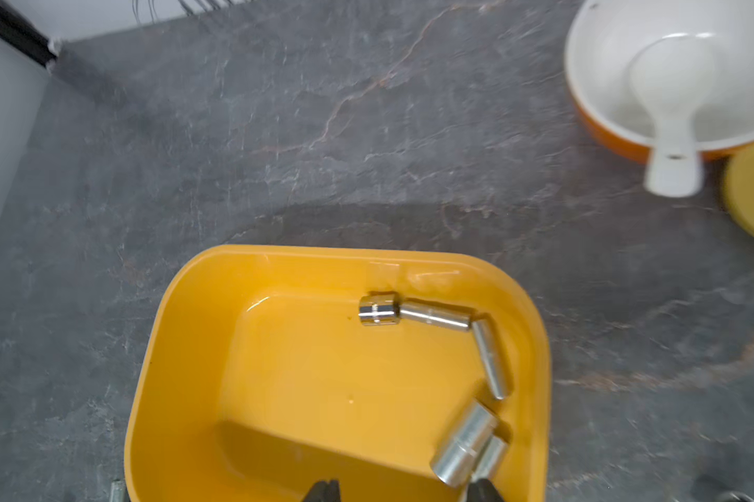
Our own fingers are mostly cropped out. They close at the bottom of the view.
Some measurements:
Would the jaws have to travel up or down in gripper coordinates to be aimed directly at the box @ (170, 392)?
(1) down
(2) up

1

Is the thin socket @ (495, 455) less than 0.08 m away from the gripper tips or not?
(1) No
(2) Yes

1

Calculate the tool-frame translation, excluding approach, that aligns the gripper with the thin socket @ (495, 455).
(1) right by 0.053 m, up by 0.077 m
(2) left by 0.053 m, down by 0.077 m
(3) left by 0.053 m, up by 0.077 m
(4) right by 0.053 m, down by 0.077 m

4

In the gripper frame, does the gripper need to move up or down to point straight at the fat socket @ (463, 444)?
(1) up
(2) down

2

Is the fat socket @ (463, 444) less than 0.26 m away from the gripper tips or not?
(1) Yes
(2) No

1

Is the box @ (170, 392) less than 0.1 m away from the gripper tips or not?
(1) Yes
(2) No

2

